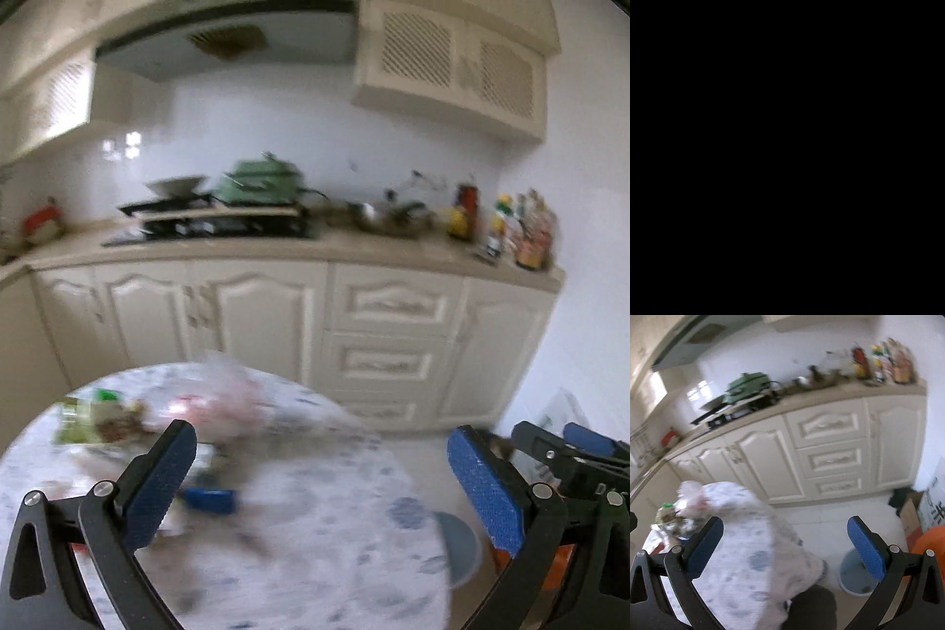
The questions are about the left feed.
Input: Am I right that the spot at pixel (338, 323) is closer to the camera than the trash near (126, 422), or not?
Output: no
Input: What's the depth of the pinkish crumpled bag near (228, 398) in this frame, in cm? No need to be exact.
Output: 31 centimeters
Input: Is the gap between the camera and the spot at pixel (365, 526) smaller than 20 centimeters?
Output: no
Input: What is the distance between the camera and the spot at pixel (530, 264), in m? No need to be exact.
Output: 0.85 meters
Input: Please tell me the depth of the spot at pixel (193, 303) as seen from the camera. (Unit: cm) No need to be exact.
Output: 88 centimeters
